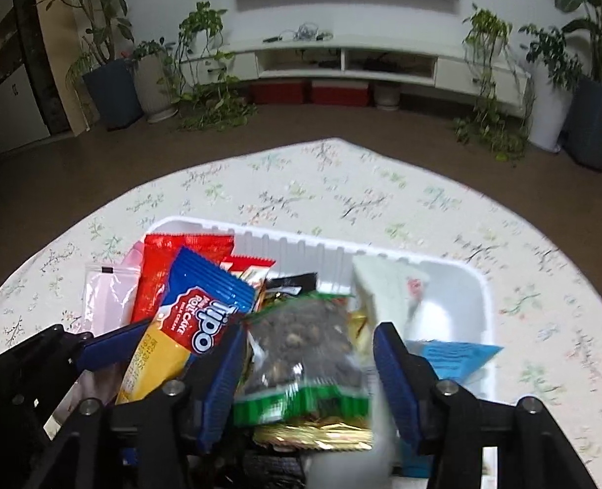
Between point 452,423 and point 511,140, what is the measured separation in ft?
5.745

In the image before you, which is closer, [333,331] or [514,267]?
[333,331]

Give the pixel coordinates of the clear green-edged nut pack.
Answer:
[303,355]

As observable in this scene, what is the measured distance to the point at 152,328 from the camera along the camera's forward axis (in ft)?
0.492

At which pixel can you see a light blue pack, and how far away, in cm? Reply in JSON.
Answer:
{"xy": [452, 355], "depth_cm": 13.3}

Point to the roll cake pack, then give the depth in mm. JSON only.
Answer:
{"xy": [190, 331], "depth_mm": 150}

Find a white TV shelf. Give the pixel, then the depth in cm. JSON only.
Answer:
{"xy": [348, 54], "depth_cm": 149.6}

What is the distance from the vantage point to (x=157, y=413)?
6.4cm

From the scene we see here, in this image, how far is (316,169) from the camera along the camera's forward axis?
0.348 meters

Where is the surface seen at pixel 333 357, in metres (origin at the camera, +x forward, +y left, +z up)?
(0.126, -0.014, -0.049)

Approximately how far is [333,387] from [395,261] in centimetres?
10.4

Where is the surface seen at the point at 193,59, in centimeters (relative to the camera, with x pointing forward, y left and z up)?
(155.6, 67.7, 115.7)

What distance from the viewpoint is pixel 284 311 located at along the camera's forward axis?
0.490 ft

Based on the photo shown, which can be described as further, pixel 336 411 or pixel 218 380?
pixel 336 411

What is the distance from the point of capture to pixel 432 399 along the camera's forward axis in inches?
2.76

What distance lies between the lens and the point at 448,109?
64.88 inches

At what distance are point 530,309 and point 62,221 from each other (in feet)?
5.678

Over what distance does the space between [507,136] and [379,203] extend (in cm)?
154.3

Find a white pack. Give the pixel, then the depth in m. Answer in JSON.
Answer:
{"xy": [388, 291], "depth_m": 0.160}

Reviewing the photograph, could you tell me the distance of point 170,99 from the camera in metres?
1.802

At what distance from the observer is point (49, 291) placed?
0.248 m

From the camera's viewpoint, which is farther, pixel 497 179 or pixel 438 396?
pixel 497 179
